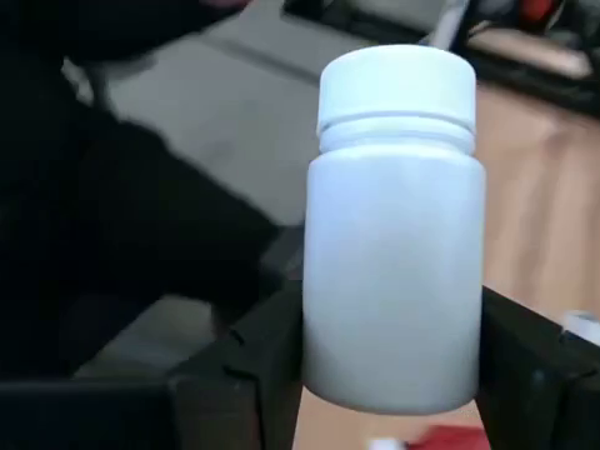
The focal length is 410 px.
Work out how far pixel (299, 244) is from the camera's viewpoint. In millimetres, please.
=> 298 millimetres.
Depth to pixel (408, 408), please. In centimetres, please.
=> 7.8 centimetres.
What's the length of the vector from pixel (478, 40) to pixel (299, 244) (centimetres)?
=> 46.7 centimetres.
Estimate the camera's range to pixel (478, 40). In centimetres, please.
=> 56.8 centimetres.
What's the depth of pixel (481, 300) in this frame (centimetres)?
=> 8.6 centimetres.
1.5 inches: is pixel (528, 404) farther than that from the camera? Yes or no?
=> Yes.
